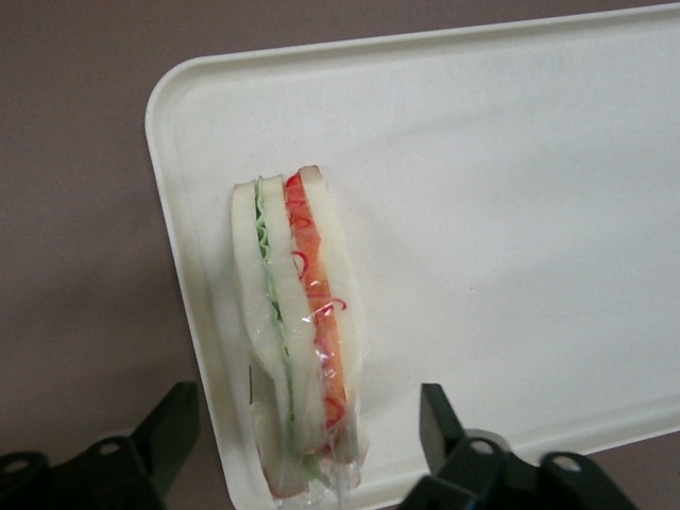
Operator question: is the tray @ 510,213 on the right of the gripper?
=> Yep.
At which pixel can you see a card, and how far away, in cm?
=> I don't see any card in this image.
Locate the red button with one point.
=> I don't see any red button in this image.
